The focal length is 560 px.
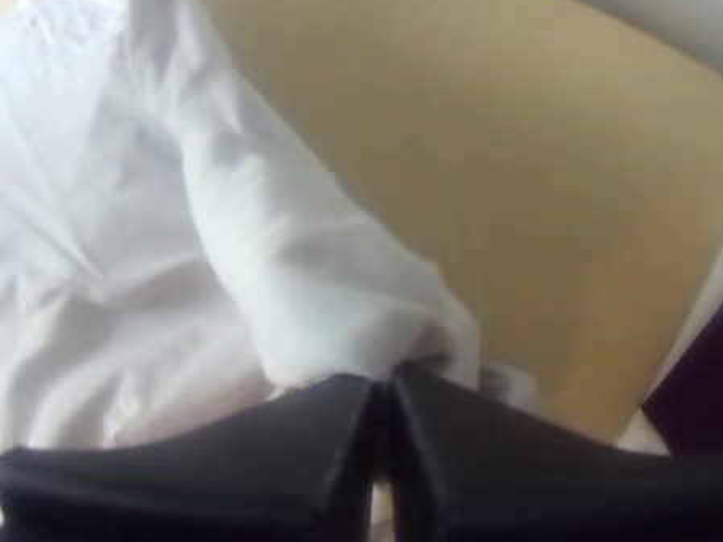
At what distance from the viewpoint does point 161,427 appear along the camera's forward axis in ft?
0.729

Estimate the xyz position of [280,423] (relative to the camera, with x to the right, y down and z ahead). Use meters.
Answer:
(-0.010, 0.019, 0.068)

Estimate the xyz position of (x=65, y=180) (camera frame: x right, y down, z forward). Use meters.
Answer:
(-0.192, -0.055, 0.317)

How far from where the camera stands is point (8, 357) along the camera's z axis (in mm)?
275

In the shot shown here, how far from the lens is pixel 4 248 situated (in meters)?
0.309

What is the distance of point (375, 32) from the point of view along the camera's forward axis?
1.139 feet

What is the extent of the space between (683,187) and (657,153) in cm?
2.6

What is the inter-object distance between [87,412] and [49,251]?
108 millimetres

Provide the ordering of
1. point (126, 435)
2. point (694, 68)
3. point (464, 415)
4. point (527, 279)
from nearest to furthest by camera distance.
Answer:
point (464, 415) < point (126, 435) < point (527, 279) < point (694, 68)

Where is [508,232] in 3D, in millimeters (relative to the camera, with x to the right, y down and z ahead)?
(75, -19, 276)

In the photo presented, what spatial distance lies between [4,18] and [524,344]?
0.568 metres

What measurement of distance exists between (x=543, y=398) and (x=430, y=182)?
0.128 m

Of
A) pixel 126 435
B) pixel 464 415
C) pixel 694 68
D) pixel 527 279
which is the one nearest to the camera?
pixel 464 415

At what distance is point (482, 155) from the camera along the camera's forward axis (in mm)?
297

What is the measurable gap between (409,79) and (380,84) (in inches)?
0.72

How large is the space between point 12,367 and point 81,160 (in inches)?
5.55

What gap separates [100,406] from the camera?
0.241m

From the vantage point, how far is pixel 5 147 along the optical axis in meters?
0.352

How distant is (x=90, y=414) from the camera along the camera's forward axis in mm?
242

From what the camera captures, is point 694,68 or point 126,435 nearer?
point 126,435

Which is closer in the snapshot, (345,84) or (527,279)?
(527,279)

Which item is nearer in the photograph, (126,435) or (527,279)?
(126,435)

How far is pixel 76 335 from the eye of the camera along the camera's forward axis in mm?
258
